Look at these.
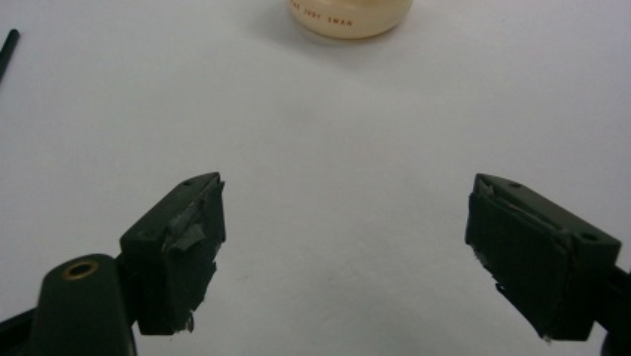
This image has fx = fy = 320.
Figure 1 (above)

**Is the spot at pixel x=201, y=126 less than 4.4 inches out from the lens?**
Nope.

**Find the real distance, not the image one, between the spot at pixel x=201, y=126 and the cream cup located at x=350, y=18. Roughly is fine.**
5 inches.

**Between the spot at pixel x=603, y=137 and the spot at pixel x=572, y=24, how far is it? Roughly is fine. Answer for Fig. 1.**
5 inches.

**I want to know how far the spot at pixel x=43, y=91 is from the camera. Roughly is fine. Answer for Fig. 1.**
9 inches.

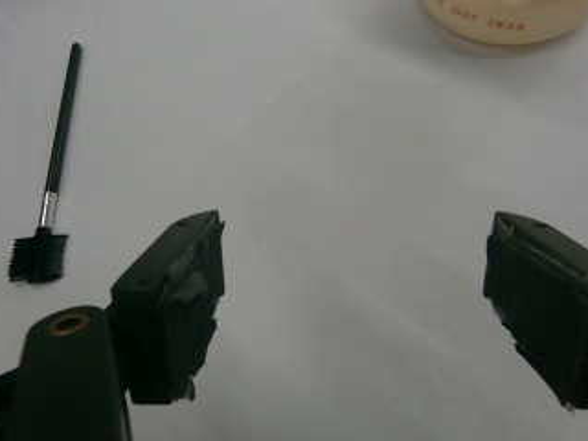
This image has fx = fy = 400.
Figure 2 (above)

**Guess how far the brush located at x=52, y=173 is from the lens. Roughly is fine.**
9 inches.

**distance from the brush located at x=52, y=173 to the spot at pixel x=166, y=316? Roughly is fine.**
8 inches.

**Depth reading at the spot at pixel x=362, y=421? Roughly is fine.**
6 inches.

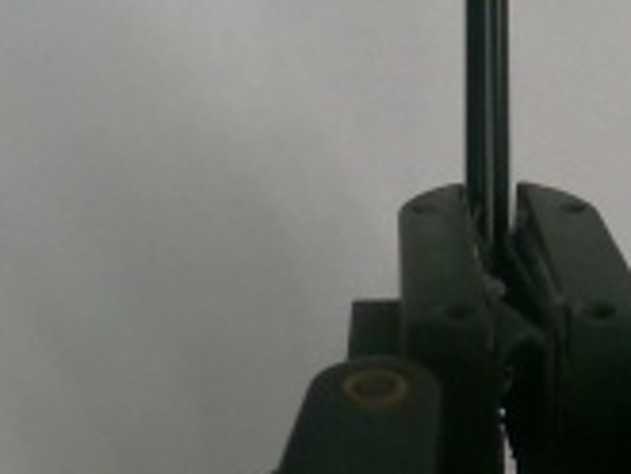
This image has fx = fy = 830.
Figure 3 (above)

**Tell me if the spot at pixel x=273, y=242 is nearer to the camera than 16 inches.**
Yep.

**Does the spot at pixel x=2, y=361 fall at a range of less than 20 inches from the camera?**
Yep.

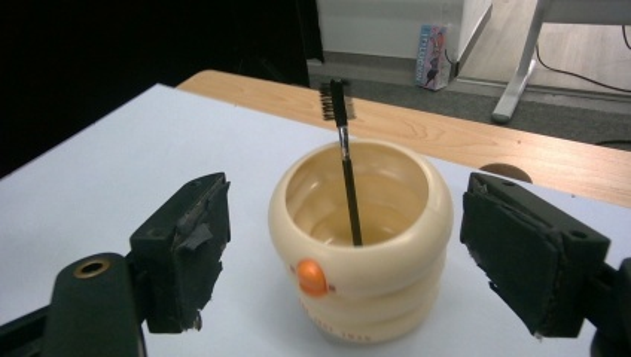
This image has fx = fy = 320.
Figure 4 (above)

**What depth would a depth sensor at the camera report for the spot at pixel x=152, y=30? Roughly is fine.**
43 inches.

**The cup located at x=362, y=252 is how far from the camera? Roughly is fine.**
6 inches.

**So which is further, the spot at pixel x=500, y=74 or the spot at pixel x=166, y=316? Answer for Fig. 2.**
The spot at pixel x=500, y=74.

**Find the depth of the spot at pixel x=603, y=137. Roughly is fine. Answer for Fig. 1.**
8 inches.

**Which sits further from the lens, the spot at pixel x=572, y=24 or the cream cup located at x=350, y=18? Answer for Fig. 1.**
The spot at pixel x=572, y=24.

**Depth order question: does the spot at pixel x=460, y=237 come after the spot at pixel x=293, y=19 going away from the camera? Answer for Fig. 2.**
Nope.

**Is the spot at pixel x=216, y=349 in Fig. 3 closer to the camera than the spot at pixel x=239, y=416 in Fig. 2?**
Nope.

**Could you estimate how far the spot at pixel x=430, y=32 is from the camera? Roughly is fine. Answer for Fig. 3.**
7 inches.

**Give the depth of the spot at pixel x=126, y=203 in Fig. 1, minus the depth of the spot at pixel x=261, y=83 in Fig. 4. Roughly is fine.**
-14 inches.

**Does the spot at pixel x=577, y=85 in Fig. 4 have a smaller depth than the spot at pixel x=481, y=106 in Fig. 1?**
Nope.

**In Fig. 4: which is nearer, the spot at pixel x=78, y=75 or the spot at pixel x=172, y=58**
The spot at pixel x=78, y=75.

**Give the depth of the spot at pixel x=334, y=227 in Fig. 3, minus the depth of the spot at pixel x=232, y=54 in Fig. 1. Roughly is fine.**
-2 inches.

